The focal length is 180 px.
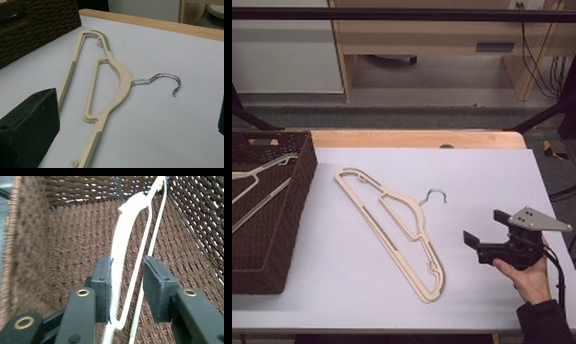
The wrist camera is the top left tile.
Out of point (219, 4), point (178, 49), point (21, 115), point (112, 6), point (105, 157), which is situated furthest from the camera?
point (112, 6)

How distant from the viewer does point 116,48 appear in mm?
417

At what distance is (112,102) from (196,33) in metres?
0.32

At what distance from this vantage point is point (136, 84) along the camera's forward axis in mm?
312

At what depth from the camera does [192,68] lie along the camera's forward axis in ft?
1.05

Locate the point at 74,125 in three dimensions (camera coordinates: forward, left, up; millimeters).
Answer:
(268, 54, -60)

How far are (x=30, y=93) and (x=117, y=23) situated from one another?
0.32 m

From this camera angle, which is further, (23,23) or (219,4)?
(219,4)

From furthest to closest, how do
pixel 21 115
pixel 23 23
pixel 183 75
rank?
pixel 23 23 → pixel 183 75 → pixel 21 115

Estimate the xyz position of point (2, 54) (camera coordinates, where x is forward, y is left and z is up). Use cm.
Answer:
(41.2, 23.9, 6.4)

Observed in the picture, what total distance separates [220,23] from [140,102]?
179.1cm

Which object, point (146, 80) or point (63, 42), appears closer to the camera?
point (146, 80)

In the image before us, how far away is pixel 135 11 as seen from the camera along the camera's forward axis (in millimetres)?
1650

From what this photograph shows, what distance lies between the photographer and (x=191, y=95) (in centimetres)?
27.2

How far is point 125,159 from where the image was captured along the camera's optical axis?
0.21 metres

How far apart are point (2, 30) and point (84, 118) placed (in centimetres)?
28.1

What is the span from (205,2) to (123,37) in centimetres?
117.1

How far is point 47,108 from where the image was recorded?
0.280ft

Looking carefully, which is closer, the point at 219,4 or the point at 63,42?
the point at 63,42

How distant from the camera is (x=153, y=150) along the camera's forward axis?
21.8 centimetres

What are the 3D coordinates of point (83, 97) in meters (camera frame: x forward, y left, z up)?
(0.311, 0.048, -0.023)

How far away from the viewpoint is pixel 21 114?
72 mm

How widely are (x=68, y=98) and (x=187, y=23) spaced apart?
1558 mm
